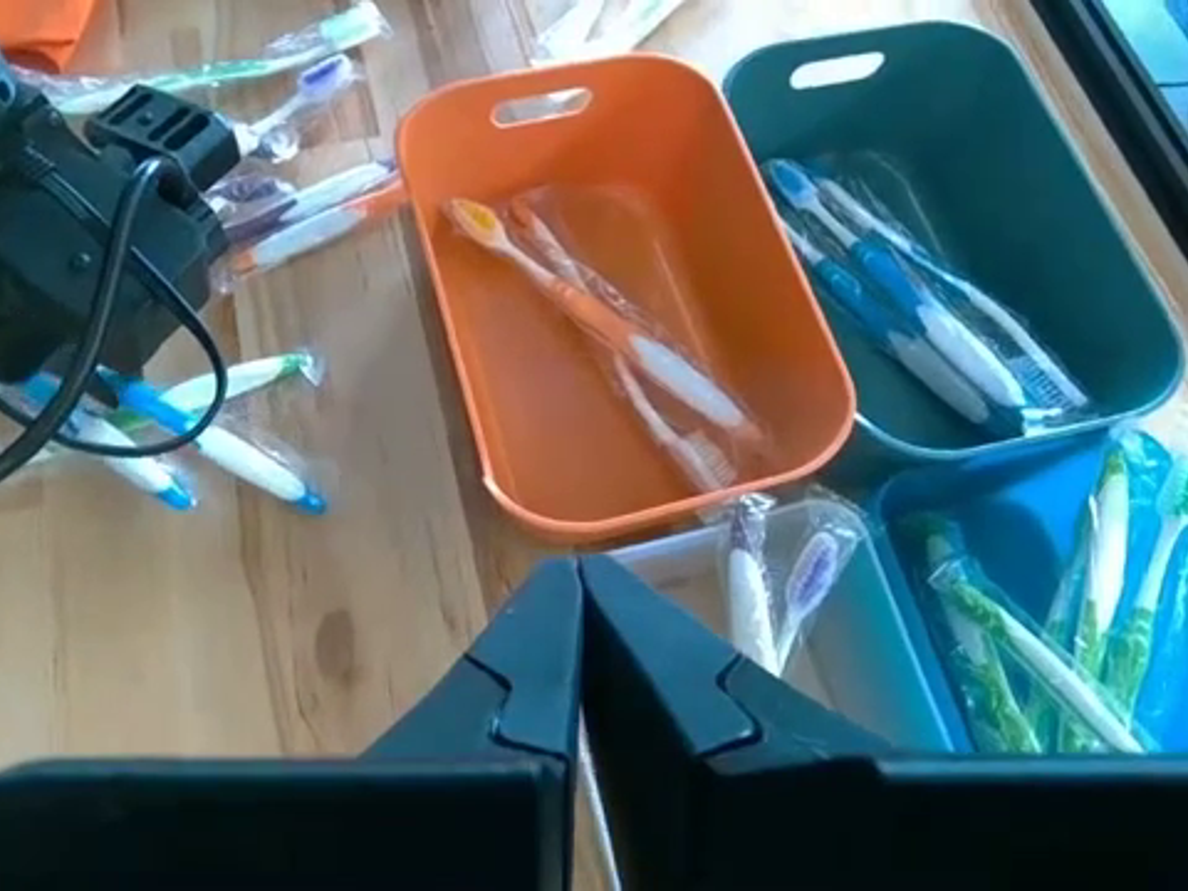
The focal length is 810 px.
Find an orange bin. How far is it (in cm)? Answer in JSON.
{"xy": [585, 481], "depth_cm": 36.1}
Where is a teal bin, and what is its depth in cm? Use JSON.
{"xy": [936, 127], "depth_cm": 40.6}
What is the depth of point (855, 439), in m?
0.305
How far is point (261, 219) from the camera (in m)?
0.399
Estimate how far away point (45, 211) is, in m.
0.244
